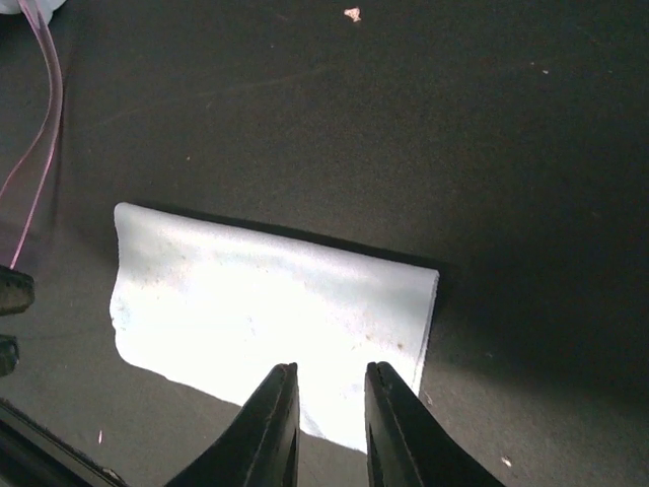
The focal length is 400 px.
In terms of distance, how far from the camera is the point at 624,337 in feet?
0.374

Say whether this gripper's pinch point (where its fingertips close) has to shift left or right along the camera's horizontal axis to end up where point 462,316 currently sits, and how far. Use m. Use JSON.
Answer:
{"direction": "right", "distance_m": 0.044}

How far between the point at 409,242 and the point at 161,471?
0.503ft

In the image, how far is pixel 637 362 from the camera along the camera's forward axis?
113 mm

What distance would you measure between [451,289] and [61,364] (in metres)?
0.197

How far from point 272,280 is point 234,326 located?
0.086 ft

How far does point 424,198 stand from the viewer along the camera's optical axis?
0.133 metres

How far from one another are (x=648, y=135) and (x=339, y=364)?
11.8cm

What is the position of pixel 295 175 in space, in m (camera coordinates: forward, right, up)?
(0.151, -0.009, 0.026)

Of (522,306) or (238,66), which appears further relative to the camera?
(238,66)

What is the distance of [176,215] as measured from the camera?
0.561 ft

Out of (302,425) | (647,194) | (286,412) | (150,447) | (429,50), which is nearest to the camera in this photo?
(286,412)

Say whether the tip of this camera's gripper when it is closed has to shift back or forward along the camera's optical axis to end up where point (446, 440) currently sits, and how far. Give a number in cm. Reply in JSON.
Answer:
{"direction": "back", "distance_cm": 3.6}

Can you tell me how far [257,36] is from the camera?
154 mm

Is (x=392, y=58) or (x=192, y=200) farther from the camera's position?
(x=192, y=200)

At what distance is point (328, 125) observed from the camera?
0.476ft

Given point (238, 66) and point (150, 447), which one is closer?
point (238, 66)

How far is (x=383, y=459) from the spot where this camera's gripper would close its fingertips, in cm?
2.2

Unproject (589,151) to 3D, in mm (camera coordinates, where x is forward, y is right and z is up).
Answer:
(115, 79, 27)

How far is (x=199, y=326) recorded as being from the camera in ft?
0.551

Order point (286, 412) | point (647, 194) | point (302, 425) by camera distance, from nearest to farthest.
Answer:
point (286, 412) < point (647, 194) < point (302, 425)

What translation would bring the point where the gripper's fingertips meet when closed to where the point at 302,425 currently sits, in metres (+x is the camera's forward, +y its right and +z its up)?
(0.056, -0.010, -0.036)

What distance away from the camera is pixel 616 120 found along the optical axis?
0.369ft

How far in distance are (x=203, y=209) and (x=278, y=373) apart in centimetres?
10.1

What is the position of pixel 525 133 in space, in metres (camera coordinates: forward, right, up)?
(0.121, 0.063, 0.034)

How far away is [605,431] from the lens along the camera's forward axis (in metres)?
0.116

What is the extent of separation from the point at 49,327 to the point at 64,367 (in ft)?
0.075
